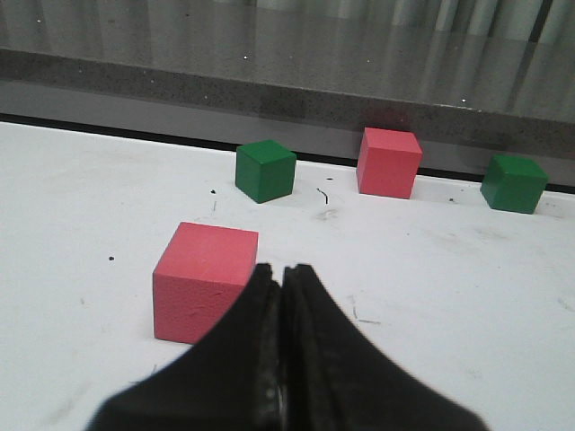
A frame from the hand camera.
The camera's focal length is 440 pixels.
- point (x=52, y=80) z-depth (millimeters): 557
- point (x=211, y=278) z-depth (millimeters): 274
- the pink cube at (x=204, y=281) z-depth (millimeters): 273
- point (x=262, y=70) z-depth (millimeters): 583
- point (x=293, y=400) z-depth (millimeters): 91
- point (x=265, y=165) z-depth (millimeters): 453
